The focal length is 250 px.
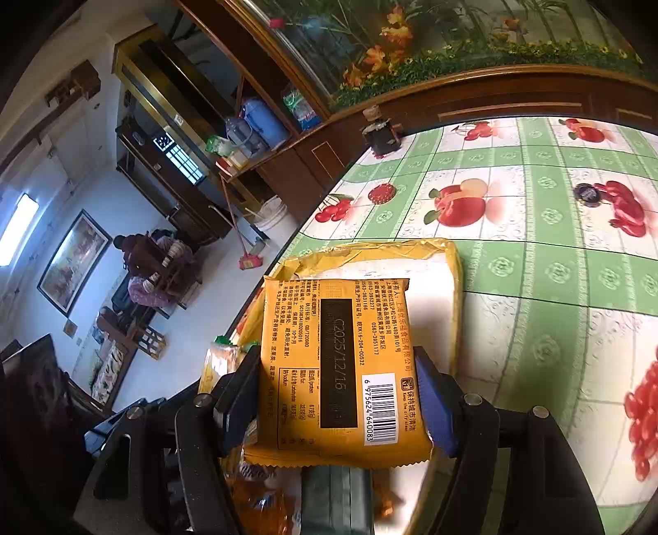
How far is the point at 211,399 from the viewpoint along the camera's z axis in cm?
7.3

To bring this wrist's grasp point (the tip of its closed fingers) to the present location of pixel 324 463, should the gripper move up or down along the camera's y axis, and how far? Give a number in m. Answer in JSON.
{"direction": "down", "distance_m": 0.034}

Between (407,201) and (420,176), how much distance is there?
0.057 meters

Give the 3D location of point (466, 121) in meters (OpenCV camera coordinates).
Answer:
(0.232, -0.289, 0.340)

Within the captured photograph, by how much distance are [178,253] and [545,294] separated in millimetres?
3283

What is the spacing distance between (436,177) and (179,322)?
3.089m

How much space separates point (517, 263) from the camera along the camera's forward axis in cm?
17.0

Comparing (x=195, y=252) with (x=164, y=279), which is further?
(x=195, y=252)

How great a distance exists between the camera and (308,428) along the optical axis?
0.088 meters

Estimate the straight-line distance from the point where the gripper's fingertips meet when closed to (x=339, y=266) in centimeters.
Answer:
13.3

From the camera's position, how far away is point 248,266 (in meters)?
2.236

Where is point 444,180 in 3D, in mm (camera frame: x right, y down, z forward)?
(140, -133, 286)

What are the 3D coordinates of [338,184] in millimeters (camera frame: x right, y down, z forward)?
(4, -172, 416)

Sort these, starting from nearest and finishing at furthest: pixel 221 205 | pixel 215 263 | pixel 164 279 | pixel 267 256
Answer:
pixel 267 256 → pixel 164 279 → pixel 215 263 → pixel 221 205

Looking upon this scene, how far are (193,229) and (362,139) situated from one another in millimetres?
3443

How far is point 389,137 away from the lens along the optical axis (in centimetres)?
40.1

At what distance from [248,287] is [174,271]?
1.382m

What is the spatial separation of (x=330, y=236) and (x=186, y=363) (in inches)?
88.60

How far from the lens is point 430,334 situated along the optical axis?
17.9 cm

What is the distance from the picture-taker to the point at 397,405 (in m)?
0.092

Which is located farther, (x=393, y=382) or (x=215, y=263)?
(x=215, y=263)

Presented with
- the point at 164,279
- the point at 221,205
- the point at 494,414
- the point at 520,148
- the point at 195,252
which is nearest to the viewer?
the point at 494,414

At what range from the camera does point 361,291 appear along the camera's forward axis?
12.3cm

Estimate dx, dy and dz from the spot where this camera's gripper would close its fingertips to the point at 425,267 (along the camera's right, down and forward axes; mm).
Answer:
(75, -50, 77)

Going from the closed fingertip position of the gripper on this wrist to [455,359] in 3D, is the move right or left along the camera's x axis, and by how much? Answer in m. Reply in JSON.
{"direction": "right", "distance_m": 0.067}

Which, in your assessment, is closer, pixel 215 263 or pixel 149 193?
pixel 215 263

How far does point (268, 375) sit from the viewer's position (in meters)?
0.100
